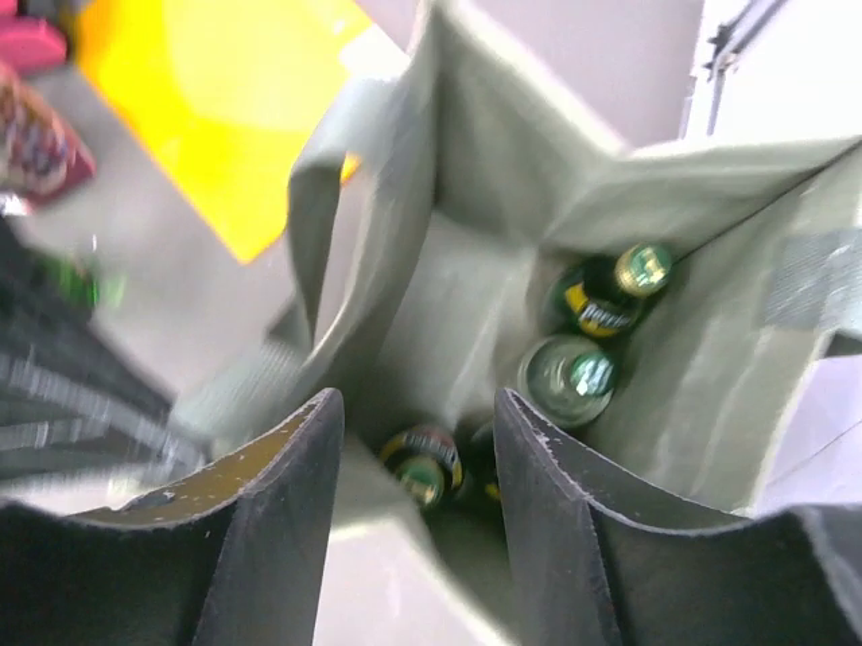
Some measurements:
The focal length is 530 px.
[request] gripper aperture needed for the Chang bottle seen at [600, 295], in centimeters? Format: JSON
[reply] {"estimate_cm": 5.2}
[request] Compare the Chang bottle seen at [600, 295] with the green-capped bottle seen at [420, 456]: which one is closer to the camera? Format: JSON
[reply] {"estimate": "green-capped bottle"}
